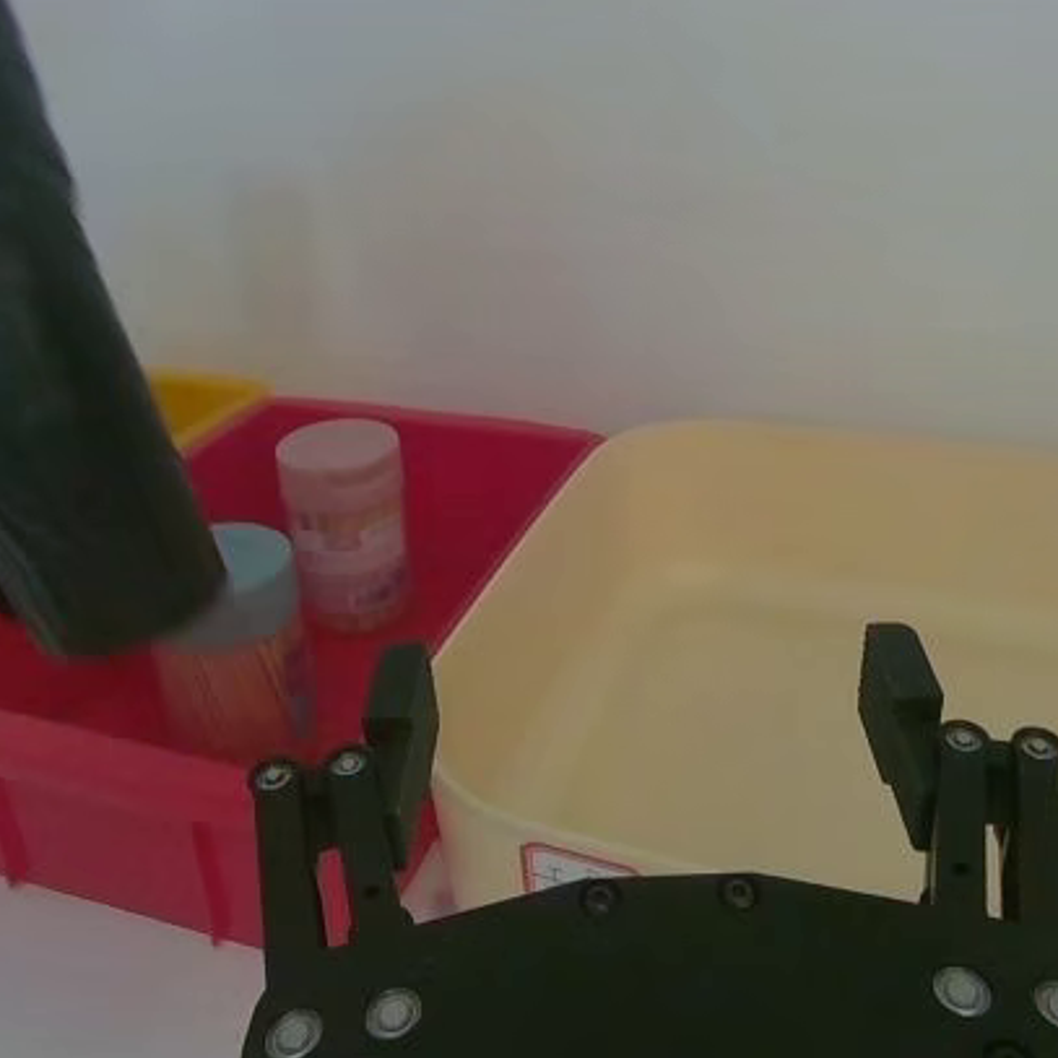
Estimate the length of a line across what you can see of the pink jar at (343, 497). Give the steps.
Actual span ~ 8.8 cm
Edge pixels: (334, 419), (360, 630)
Apparent span = sqrt((360 - 334)**2 + (630 - 419)**2) = 213 px
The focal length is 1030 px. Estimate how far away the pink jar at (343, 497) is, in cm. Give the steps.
Distance from the camera = focal length * actual span / apparent span = 1030 * 8.8 / 213 = 42.6 cm
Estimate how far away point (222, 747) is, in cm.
33.9
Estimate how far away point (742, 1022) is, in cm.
9.7
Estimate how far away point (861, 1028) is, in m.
0.096
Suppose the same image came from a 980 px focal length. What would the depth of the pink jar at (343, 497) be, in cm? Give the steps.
Distance from the camera = focal length * actual span / apparent span = 980 * 8.8 / 213 = 40.5 cm
